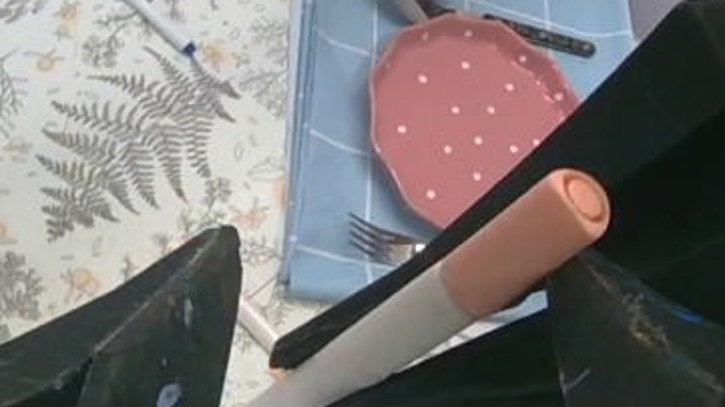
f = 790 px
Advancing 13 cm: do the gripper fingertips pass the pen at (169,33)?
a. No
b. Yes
a.
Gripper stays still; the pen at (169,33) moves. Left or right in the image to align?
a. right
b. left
a.
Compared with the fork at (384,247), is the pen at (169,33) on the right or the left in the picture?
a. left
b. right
a.
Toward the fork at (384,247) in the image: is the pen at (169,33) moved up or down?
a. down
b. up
a.
